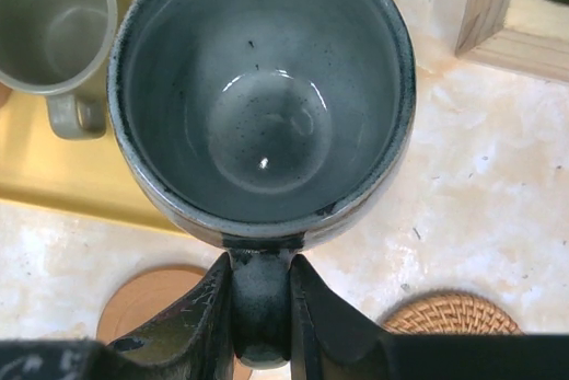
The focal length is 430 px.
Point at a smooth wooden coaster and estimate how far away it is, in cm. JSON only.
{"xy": [152, 290], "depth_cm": 23.8}
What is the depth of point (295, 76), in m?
0.14
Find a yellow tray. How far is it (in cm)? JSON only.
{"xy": [4, 156], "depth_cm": 23.7}
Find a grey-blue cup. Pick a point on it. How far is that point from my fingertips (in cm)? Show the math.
Where the fingertips would meet: pixel (264, 262), depth ≈ 14.9 cm
Grey-blue cup: pixel (262, 69), depth ≈ 14.2 cm
Forward = object depth − fingertip depth = 14.2 − 14.9 = -0.7 cm
Right of the fingertips ≈ -0.1 cm
Down from the fingertips ≈ -6.5 cm
Total distance = √(forward² + right² + down²) = √((-0.7)² + (-0.1)² + (-6.5)²) = 6.5 cm
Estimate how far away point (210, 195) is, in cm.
12.7
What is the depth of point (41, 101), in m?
0.23
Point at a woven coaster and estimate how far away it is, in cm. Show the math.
Position in the image: (446, 312)
Edges: (394, 312), (504, 312)
Span in pixels = 504 − 394 = 110 px
True span ≈ 6.1 cm
Distance from the camera = focal length × true span ÷ span in pixels = 430 × 6.1 ÷ 110 = 23.8 cm
